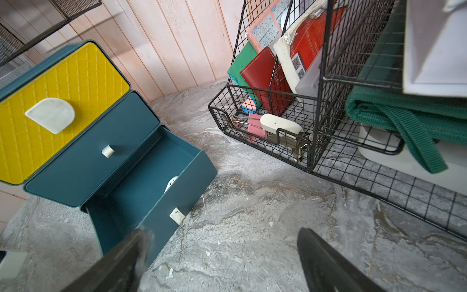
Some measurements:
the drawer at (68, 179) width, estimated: 0.071 m
